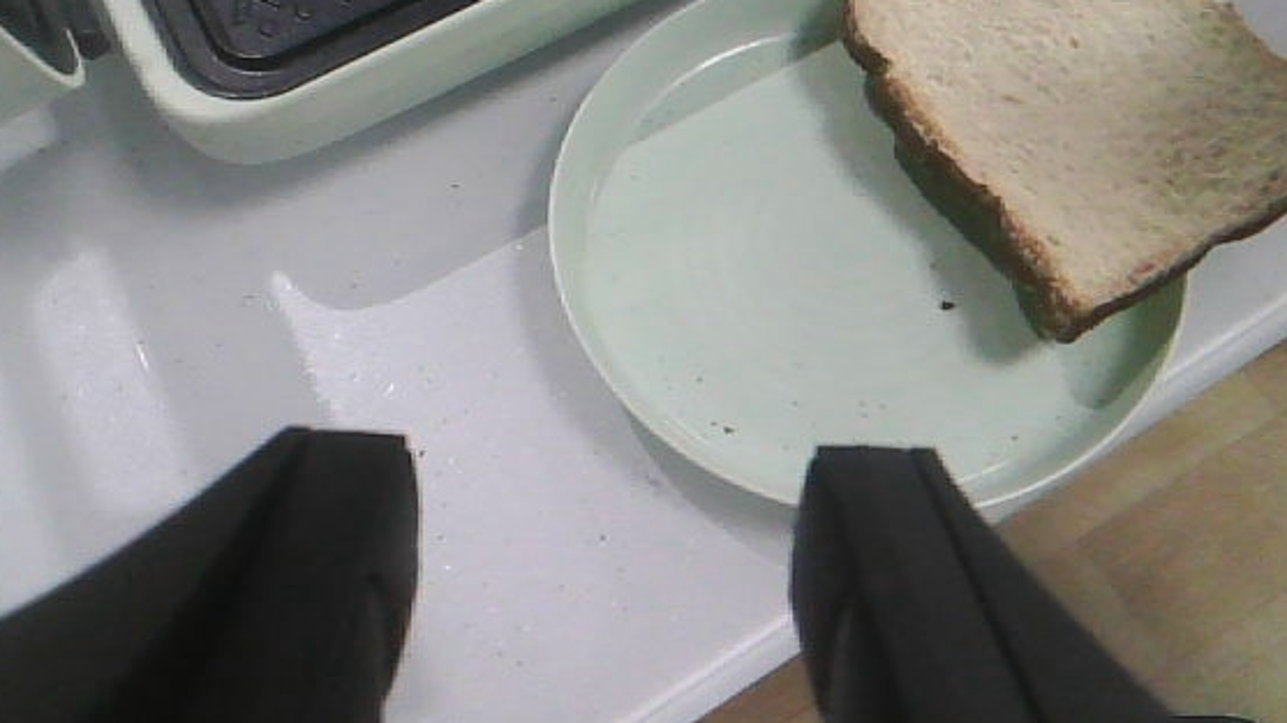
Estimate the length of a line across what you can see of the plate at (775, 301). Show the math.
Physical span ≈ 17.8 cm
Edge pixels: (607, 71), (1051, 482)
Apparent span = √((1051 - 607)² + (482 - 71)²) = 605 px
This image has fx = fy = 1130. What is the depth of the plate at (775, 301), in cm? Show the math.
Distance from the camera = focal length × physical span / apparent span = 1130 × 17.8 / 605 = 33.2 cm
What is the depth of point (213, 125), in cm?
31.9
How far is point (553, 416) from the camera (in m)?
0.333
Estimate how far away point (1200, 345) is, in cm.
33.6
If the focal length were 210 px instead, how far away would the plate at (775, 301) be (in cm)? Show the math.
Distance from the camera = focal length × physical span / apparent span = 210 × 17.8 / 605 = 6.2 cm
